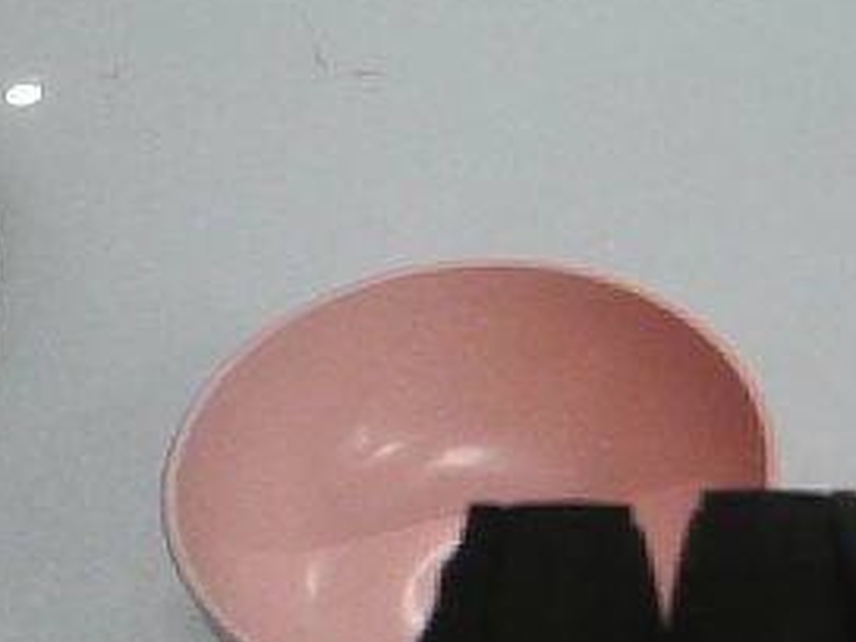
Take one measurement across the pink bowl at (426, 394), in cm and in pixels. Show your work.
Real size ≈ 13.4 cm
Edges: (176, 565), (729, 354)
Size in the image = √((729 − 176)² + (565 − 354)²) = 592 px
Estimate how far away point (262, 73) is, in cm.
58.0
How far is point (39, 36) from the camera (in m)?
0.598
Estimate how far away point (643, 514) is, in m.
0.382
